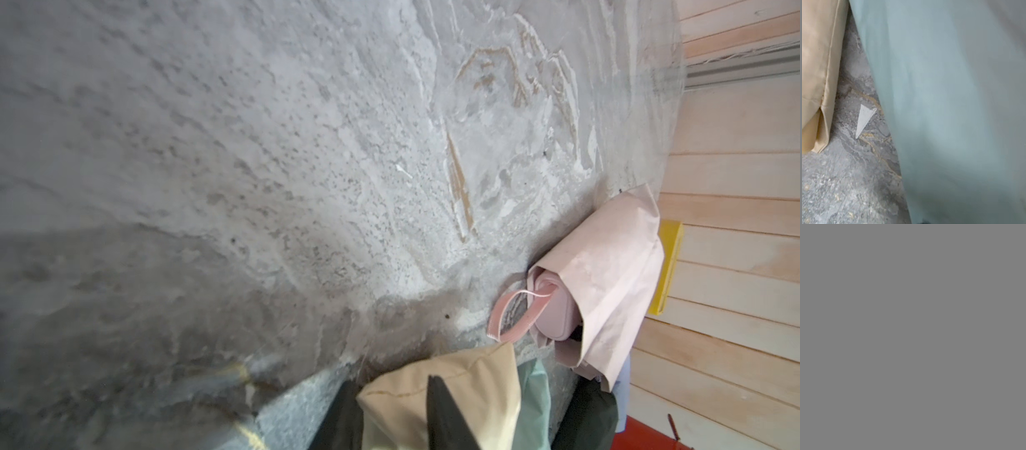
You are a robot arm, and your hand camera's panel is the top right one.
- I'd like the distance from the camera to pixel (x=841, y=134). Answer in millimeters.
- about 132 mm
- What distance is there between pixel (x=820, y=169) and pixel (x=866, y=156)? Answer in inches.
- about 1.3 in
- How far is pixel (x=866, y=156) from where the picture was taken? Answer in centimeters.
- about 12.9 cm
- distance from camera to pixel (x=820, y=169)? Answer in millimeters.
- about 134 mm
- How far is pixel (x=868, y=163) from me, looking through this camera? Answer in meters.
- about 0.129 m
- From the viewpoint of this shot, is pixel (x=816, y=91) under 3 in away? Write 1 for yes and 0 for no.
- 0
